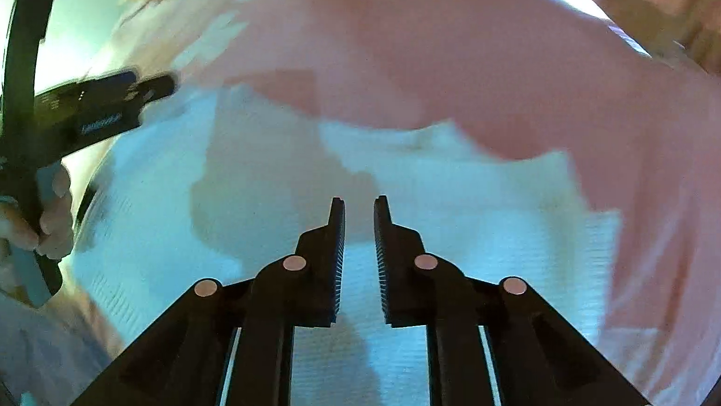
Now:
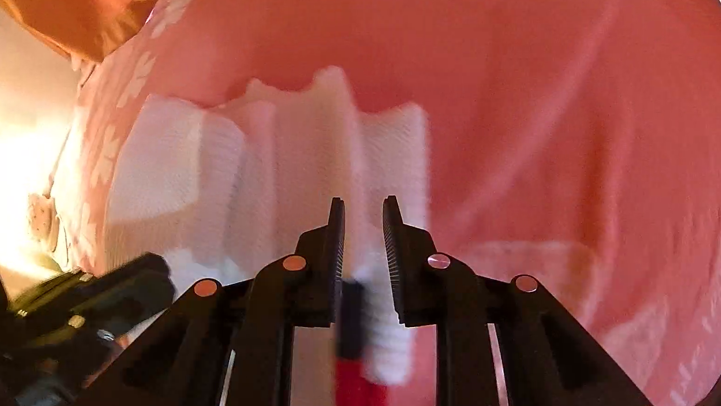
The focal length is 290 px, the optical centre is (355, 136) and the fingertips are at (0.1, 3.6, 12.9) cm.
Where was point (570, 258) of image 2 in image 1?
[654, 340]
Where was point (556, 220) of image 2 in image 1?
[656, 312]
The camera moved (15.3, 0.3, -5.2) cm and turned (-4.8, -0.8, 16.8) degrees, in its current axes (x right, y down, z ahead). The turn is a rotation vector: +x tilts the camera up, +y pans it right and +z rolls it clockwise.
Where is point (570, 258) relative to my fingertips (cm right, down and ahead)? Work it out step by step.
In image 1: (654, 340)
Lens distortion: too large to triangulate
Estimated depth ≈ 14.5 cm
Right of the camera ≈ 14.7 cm
Down from the camera ≈ 8.3 cm
Offset = (right, down, depth) - fingertips = (14.7, 8.3, 14.5) - (0.1, 3.6, 12.9) = (14.6, 4.7, 1.6) cm
Between the fingers? no
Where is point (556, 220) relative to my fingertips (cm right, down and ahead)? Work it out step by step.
In image 1: (656, 312)
Lens distortion: too large to triangulate
Estimated depth ≈ 15.8 cm
Right of the camera ≈ 13.9 cm
Down from the camera ≈ 5.8 cm
Offset = (right, down, depth) - fingertips = (13.9, 5.8, 15.8) - (0.1, 3.6, 12.9) = (13.8, 2.2, 2.9) cm
Between the fingers? no
